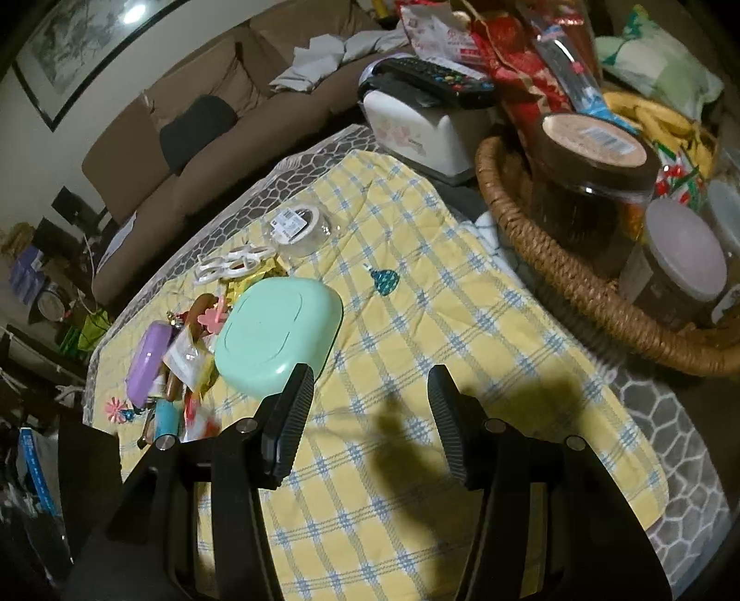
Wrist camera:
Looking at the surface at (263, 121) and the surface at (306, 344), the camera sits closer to the surface at (306, 344).
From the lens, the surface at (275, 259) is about 30.6 cm away.
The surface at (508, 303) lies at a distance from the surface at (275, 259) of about 24.0 cm.
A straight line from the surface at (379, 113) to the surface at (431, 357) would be 28.0 cm long.
